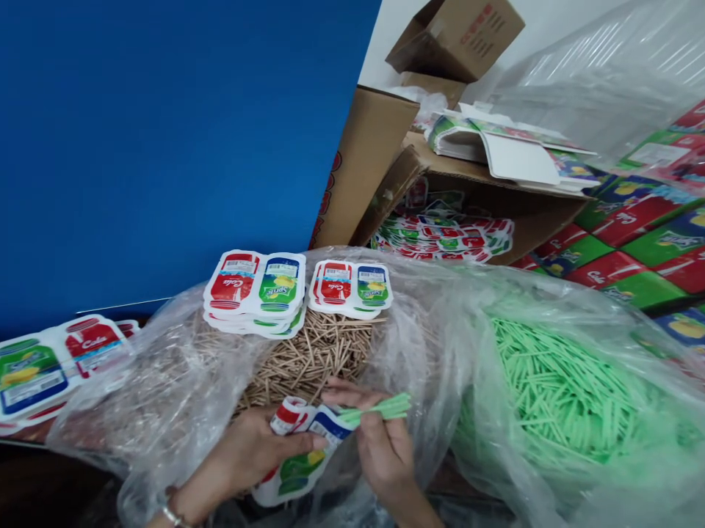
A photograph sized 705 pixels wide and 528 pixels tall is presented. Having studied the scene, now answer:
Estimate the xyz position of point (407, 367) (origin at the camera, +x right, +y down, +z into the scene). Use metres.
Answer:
(0.069, 0.178, 0.318)

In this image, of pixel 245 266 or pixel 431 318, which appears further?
pixel 431 318

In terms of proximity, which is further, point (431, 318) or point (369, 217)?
point (369, 217)

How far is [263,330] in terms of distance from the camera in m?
0.322

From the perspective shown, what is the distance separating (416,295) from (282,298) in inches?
9.24

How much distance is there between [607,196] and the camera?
1.856 ft

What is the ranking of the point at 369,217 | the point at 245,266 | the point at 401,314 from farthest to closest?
the point at 369,217
the point at 401,314
the point at 245,266

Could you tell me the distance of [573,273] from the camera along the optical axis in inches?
23.53

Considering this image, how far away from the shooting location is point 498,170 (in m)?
0.435

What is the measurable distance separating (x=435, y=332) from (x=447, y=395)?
0.331 ft

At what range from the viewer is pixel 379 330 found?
0.364m

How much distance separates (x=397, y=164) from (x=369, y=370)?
1.800 ft

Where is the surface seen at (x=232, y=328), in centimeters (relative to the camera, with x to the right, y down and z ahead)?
(-17.3, 12.3, 30.9)

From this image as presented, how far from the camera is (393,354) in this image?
0.321 metres

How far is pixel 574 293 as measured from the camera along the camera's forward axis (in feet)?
1.471

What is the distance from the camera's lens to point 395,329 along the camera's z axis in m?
0.343

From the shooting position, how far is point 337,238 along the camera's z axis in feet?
1.738

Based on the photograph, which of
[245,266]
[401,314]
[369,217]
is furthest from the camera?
[369,217]

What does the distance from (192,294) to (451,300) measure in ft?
1.337

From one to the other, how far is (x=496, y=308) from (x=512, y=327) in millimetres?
52

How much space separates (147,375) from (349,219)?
450mm

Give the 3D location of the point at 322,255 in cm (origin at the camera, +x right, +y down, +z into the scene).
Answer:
(-6.5, -2.3, 46.3)
